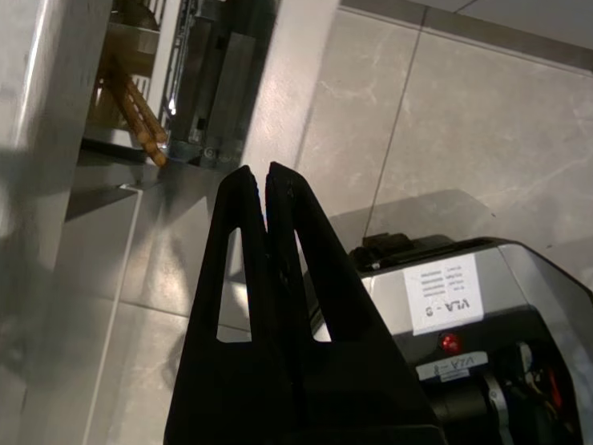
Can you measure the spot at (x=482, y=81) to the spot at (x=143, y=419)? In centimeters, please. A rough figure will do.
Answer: Roughly 92cm
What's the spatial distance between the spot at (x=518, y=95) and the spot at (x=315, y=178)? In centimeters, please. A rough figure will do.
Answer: Roughly 40cm
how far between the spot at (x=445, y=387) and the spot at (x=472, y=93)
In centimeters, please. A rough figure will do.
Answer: Roughly 52cm
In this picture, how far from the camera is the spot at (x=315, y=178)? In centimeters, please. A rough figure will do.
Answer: Roughly 98cm
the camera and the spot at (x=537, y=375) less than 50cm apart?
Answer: Nope
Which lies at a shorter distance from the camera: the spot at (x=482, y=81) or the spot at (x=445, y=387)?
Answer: The spot at (x=445, y=387)
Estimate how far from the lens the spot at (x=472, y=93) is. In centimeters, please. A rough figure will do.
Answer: Roughly 100cm
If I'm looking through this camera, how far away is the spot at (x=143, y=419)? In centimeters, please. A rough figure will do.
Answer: Roughly 102cm
